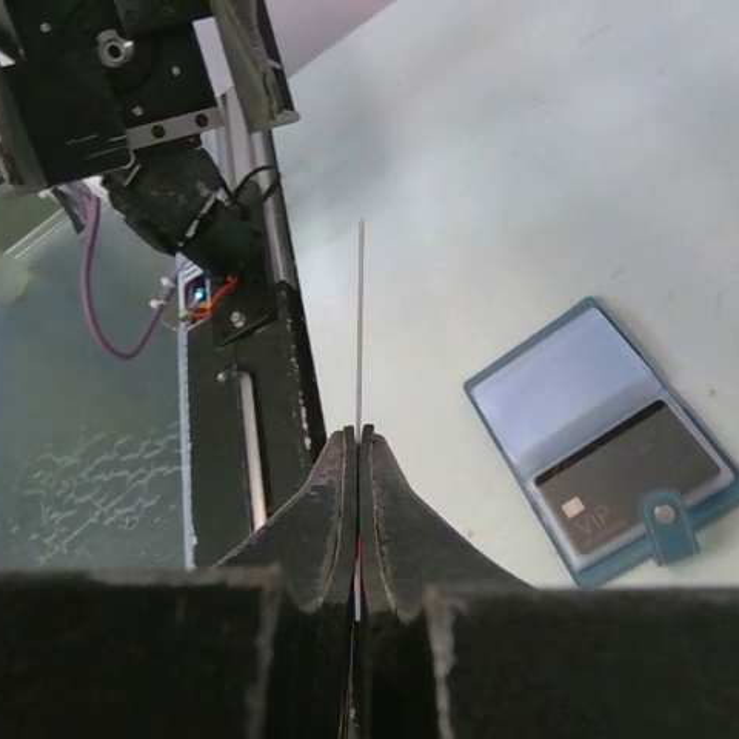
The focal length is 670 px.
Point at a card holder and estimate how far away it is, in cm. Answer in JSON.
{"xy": [630, 478], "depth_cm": 36.3}
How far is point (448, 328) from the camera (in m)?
0.489
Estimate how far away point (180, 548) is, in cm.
52.7
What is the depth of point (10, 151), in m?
0.219
